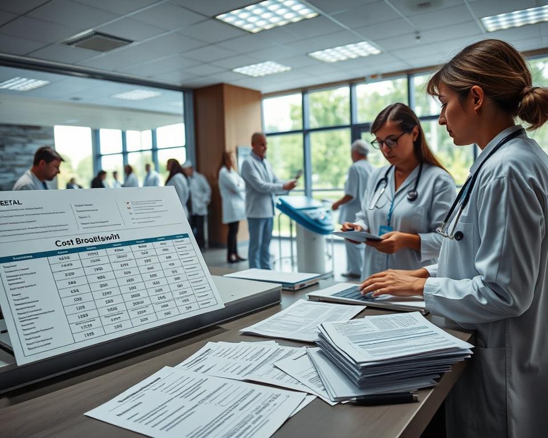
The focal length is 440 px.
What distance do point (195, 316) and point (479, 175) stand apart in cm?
72

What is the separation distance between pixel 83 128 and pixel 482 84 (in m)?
5.92

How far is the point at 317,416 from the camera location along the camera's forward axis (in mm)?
667

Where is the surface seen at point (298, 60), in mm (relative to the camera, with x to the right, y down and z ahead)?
(328, -2098, 5855)

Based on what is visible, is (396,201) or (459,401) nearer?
(459,401)

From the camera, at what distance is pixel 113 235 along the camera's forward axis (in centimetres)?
96

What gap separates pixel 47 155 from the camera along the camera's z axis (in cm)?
354

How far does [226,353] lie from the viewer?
3.00ft

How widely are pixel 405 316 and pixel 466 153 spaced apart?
599 centimetres

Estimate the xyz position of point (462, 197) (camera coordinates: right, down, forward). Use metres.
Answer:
(0.46, -0.05, 1.08)

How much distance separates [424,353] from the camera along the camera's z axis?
754 millimetres

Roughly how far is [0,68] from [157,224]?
5211 millimetres

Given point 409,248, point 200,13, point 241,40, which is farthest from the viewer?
point 241,40

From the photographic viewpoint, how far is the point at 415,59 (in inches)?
238

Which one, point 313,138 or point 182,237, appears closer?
point 182,237

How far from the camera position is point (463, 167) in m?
6.46

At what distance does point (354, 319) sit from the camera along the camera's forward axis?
1049 millimetres

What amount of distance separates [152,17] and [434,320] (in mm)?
4007

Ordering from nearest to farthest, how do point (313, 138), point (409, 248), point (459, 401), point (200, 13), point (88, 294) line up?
1. point (88, 294)
2. point (459, 401)
3. point (409, 248)
4. point (200, 13)
5. point (313, 138)

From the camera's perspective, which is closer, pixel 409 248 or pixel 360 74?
pixel 409 248

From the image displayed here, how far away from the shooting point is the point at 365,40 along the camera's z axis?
5145mm

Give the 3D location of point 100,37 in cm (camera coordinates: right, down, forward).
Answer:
(-180, -188, 459)

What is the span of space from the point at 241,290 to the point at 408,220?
35.4 inches
